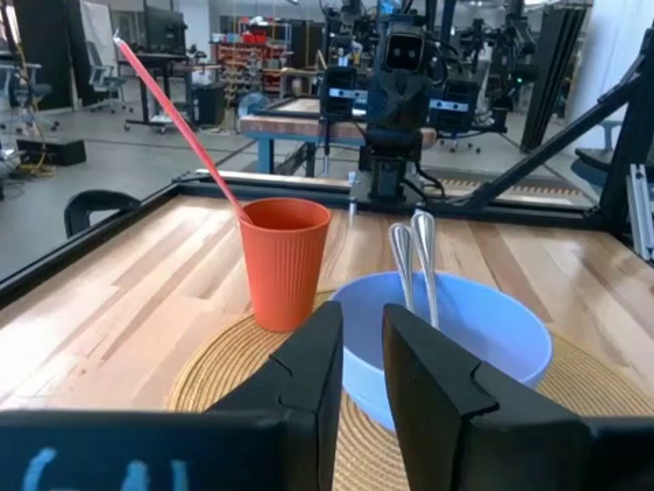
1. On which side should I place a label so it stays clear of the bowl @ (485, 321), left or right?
Left
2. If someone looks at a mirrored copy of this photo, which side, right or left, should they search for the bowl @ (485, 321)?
Left
